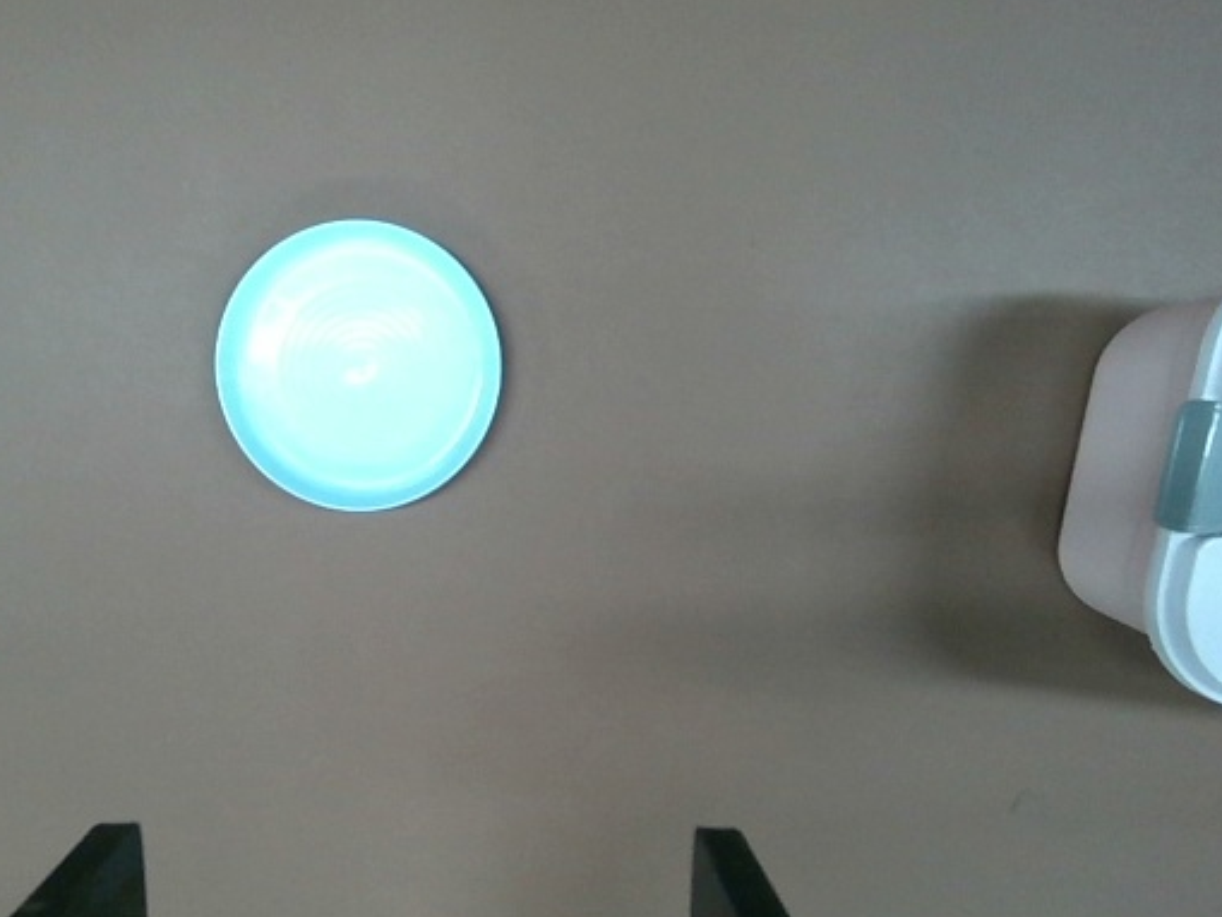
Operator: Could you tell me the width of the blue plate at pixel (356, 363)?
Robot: Roughly 18.6cm.
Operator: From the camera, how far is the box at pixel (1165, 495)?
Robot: Roughly 46.1cm.
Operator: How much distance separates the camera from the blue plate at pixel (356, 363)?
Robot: Roughly 60.6cm.
